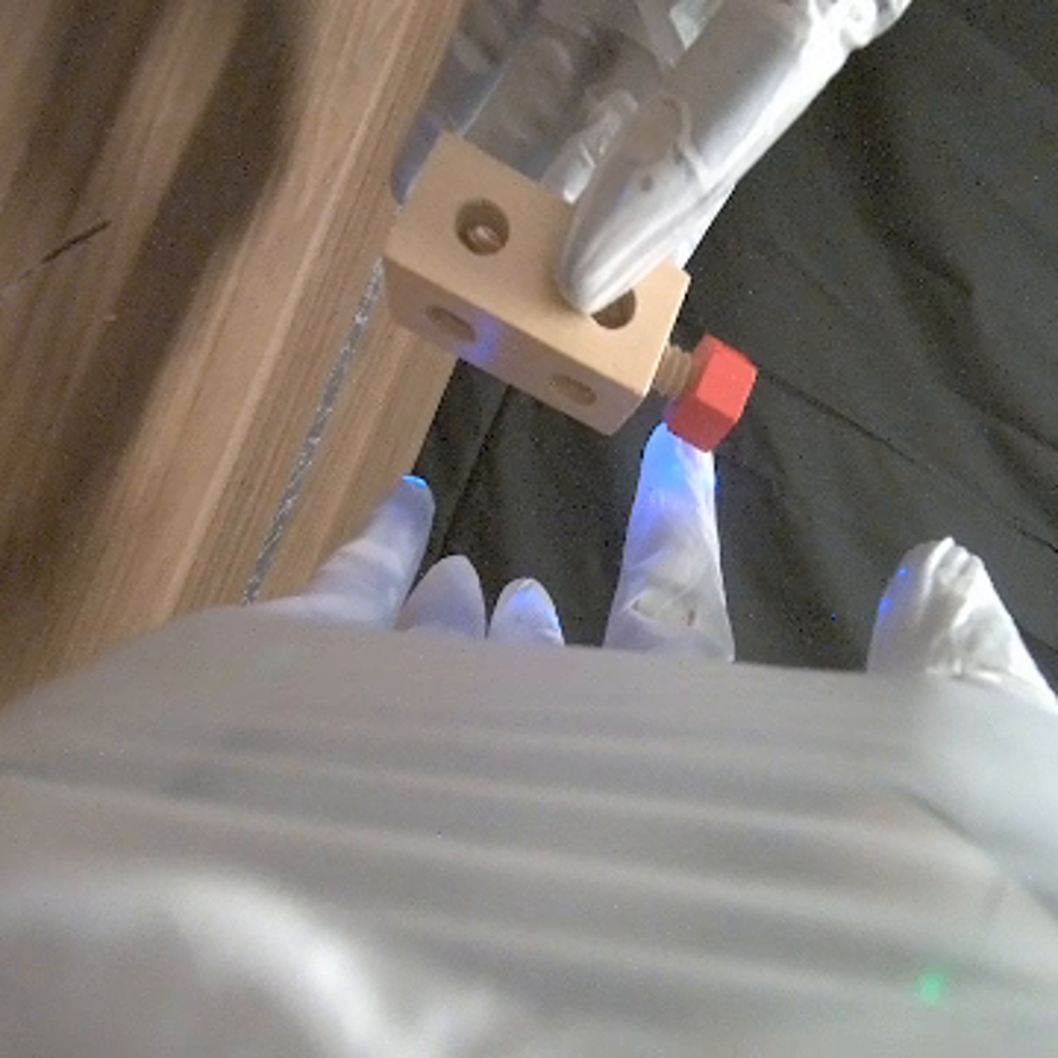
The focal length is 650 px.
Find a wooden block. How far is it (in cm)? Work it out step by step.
Position in the image: (477, 236)
Endpoints: (400, 213), (658, 361)
Span in pixels = √((658 − 400)² + (361 − 213)²) = 297 px
Actual span ≈ 5.7 cm
Distance from the camera = focal length × actual span ÷ span in pixels = 650 × 5.7 ÷ 297 = 12.5 cm
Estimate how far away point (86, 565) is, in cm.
21.5
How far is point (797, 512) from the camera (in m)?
0.65
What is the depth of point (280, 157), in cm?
22.9
